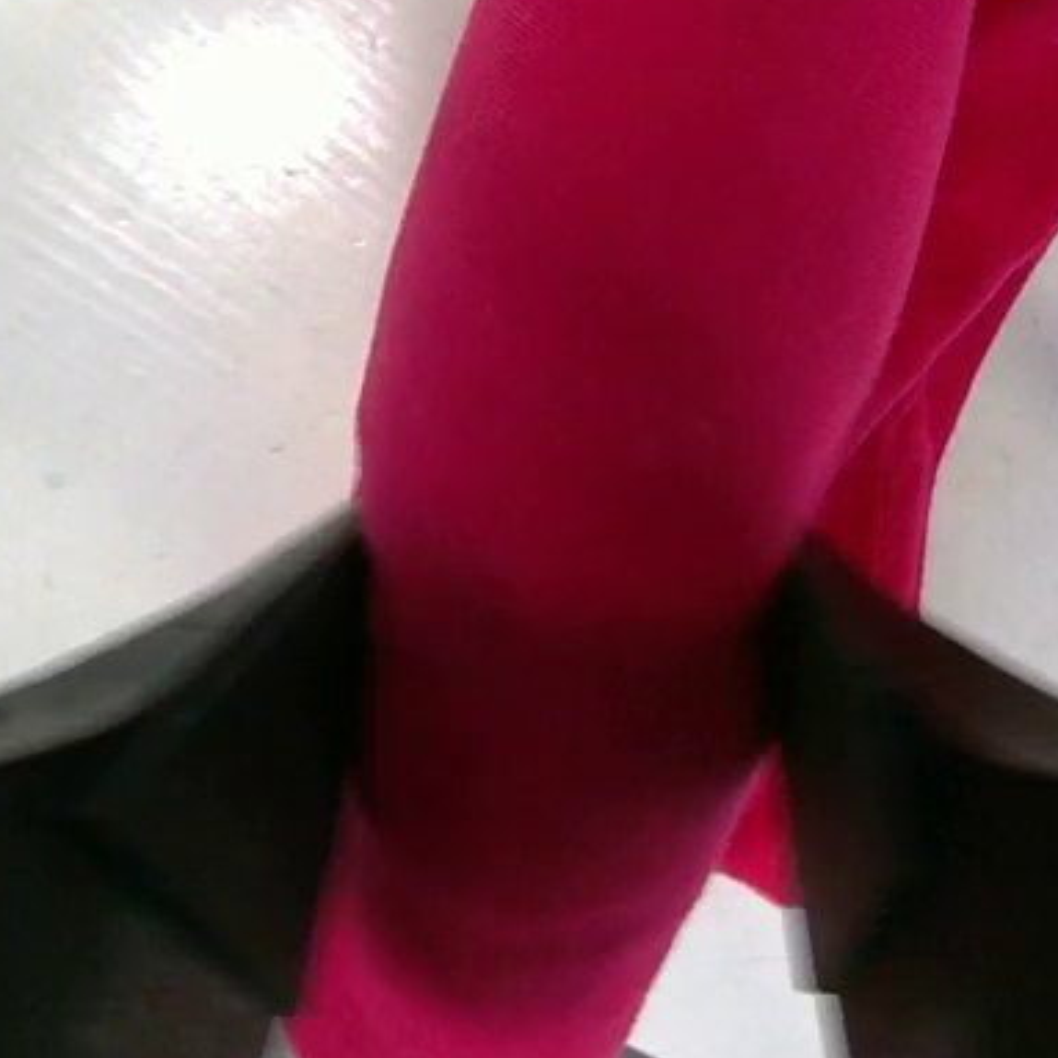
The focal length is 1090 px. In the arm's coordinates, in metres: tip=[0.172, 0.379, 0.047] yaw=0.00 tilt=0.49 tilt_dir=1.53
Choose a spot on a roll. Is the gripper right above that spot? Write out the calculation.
Roll: at (667, 236)
Going straight down, the gripper lands at: (566, 529)
Gap right in the picture: about 0.011 m
Gap up in the picture: about 0.048 m
Picture right, in the arm's axes = (cos(yaw), sin(yaw)) = (cos(0.00), sin(0.00)) = (1.000, 0.000)
Picture up, in the arm's axes = (-sin(yaw), cos(yaw)) = (0.000, 1.000)
Move = gap right * picture right + gap up * picture up = 0.011 * (1.000, 0.000) + 0.048 * (0.000, 1.000) = (0.011, 0.048) m
Target = tip + move = (0.172, 0.379) + (0.011, 0.048) = (0.183, 0.427) m
Distance to move = sqrt(0.011^2 + 0.048^2) = 0.049 m
Lined up (within 0.02 m)? 0.049 >= 0.02, so no
